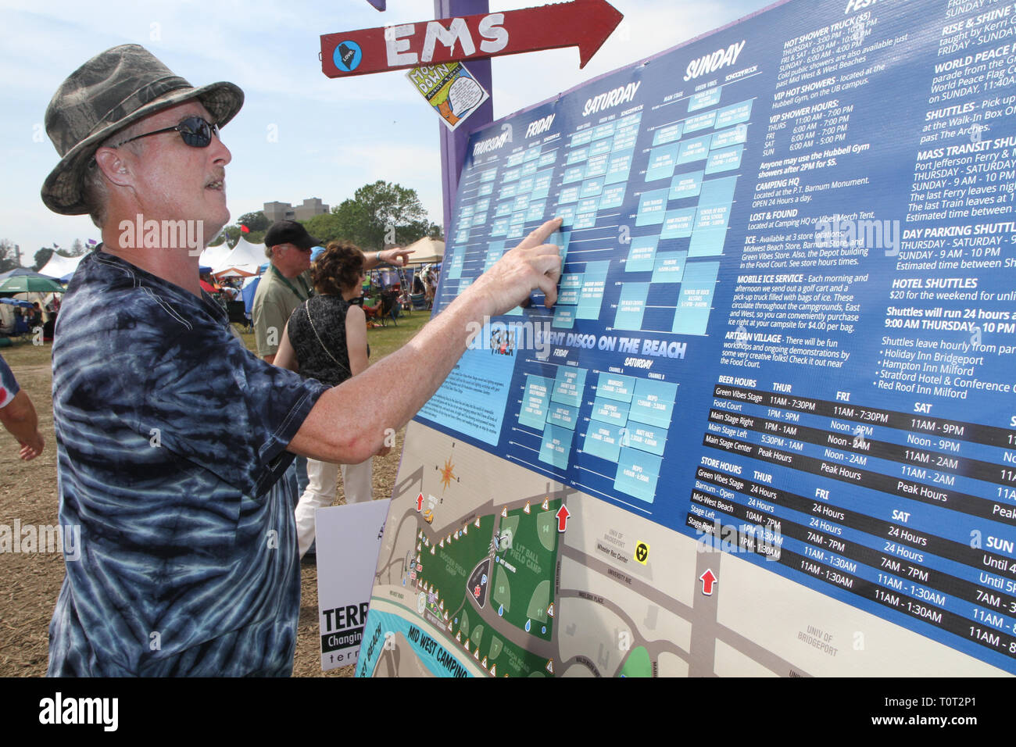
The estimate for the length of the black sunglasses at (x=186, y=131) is one hundred seventy-seven millimetres.
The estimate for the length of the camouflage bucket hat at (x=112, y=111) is three hundred thirty-five millimetres.
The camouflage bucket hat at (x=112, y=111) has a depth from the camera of one thousand one hundred fifty millimetres.
